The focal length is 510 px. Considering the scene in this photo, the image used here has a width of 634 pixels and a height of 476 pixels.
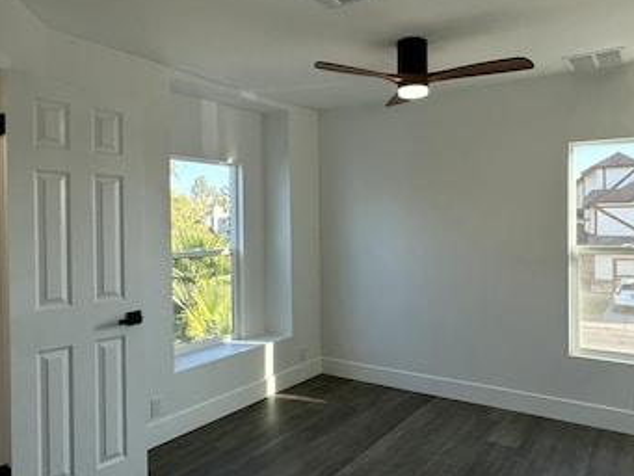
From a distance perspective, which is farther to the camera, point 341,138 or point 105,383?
point 341,138

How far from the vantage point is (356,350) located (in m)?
4.80

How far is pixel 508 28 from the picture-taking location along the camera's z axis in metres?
2.73

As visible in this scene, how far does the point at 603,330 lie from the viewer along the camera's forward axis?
3567 mm

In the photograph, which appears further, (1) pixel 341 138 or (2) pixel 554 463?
(1) pixel 341 138

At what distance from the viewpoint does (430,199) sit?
4.27 meters

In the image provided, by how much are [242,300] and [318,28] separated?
260 cm

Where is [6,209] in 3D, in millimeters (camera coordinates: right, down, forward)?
(-1383, -133, 2404)

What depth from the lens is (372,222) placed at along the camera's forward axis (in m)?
4.64

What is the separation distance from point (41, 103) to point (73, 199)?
1.57ft

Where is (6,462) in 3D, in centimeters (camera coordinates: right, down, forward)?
(-140, 101, 246)

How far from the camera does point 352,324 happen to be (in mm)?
4819

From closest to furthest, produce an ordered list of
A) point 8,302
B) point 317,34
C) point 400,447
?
point 8,302
point 317,34
point 400,447

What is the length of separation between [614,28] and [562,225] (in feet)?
4.63

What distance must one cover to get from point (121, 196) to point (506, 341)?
2937 mm

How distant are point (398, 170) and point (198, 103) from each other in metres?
1.77

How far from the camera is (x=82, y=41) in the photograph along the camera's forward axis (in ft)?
10.1

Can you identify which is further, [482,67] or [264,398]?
[264,398]

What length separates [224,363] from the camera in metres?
4.08

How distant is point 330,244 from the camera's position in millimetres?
4932

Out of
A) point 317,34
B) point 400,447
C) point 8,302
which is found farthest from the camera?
point 400,447

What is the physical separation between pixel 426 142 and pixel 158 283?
2.40 meters

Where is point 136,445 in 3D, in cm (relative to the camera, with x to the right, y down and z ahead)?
(-99, 115, 295)
